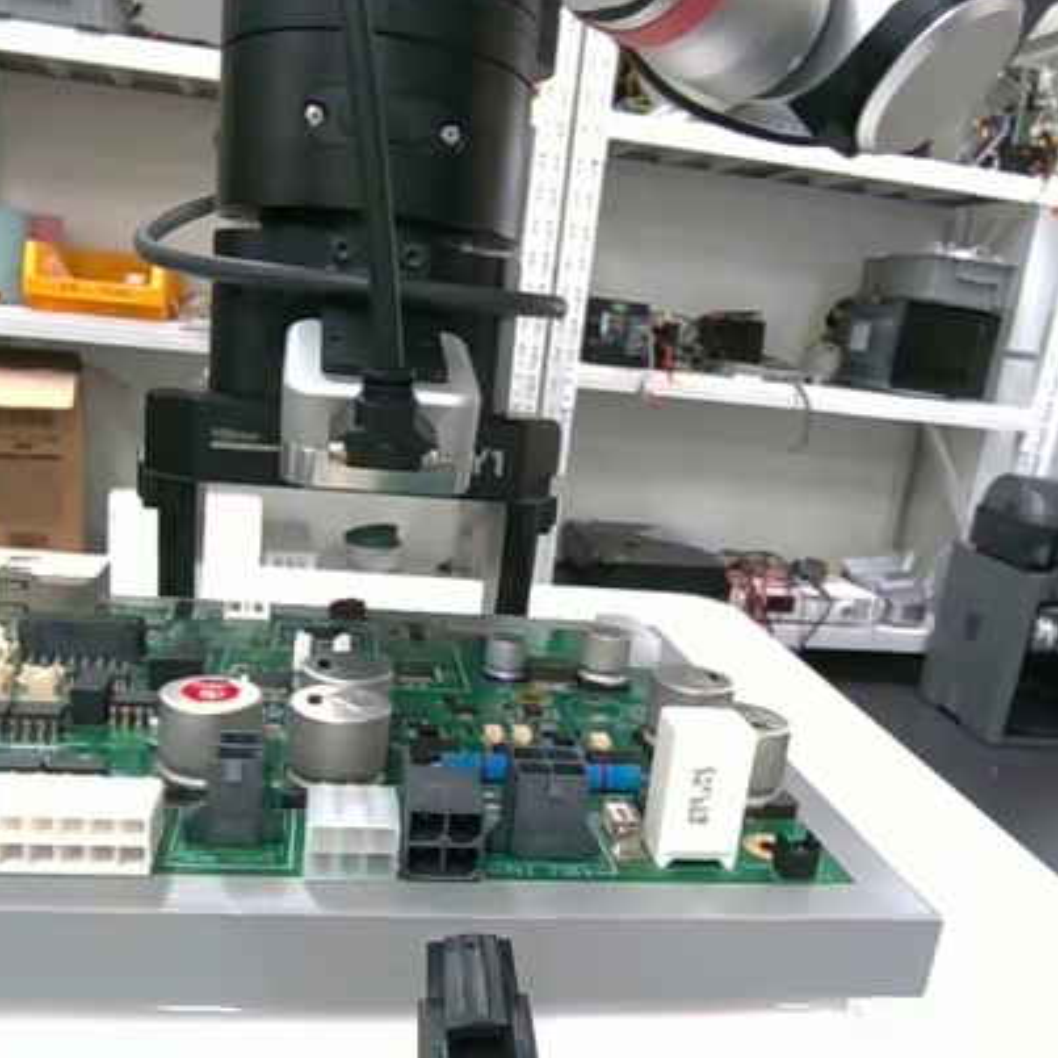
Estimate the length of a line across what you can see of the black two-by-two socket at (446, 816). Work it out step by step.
True span: about 1.3 cm
Edge pixels: (402, 816), (484, 816)
Apparent span = 484 - 402 = 82 px
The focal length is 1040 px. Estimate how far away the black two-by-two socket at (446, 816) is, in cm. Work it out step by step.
Depth = focal length * true span / apparent span = 1040 * 1.3 / 82 = 16.5 cm
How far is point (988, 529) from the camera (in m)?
2.573
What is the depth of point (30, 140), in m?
2.441
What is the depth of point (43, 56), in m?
2.067
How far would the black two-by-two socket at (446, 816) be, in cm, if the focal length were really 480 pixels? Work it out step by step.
Depth = focal length * true span / apparent span = 480 * 1.3 / 82 = 7.6 cm
